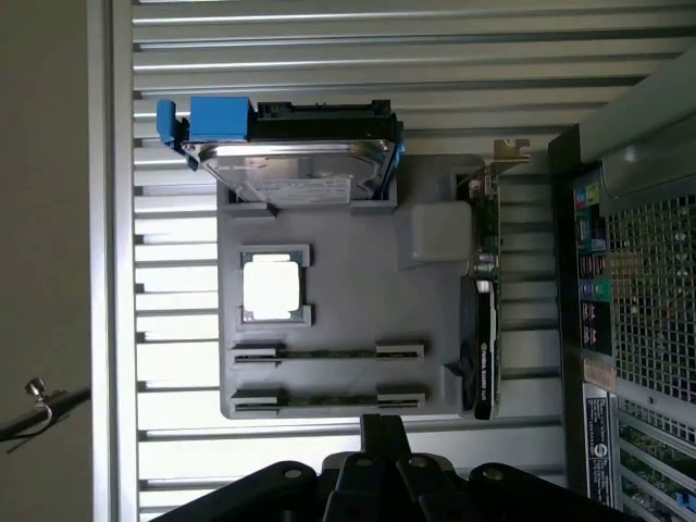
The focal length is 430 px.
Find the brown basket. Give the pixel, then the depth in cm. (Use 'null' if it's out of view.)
null
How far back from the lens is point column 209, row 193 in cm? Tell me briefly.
The distance from the camera to point column 209, row 193 is 35.3 centimetres.
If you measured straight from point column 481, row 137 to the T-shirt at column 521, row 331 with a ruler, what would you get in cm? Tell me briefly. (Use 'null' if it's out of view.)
null
